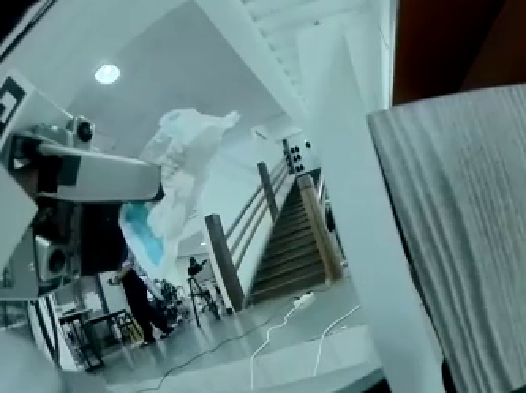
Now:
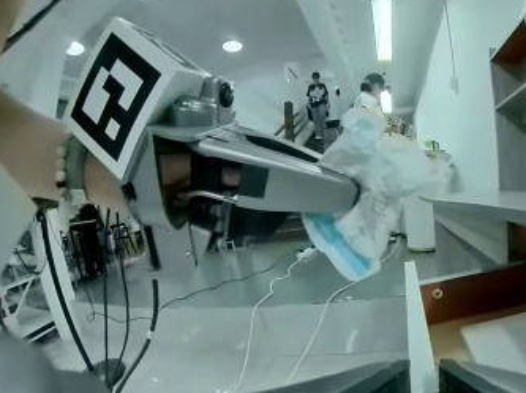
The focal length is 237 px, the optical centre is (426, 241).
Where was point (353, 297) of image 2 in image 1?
[347, 326]
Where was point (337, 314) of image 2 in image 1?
[333, 347]
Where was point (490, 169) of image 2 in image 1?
hidden
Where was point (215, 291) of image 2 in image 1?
[216, 351]
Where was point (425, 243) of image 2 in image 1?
hidden
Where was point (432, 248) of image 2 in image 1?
hidden
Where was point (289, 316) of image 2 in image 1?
[287, 359]
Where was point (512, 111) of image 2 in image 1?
hidden
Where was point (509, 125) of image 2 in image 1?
hidden
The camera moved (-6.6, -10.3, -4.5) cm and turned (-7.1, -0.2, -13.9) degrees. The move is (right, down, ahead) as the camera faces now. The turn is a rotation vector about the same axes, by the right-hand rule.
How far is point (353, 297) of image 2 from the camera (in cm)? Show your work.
Match in image 1: (347, 326)
Lens distortion: too large to triangulate
Estimated depth ≈ 109.0 cm
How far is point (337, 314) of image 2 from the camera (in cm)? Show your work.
Match in image 1: (333, 347)
Lens distortion: too large to triangulate
Estimated depth ≈ 102.2 cm
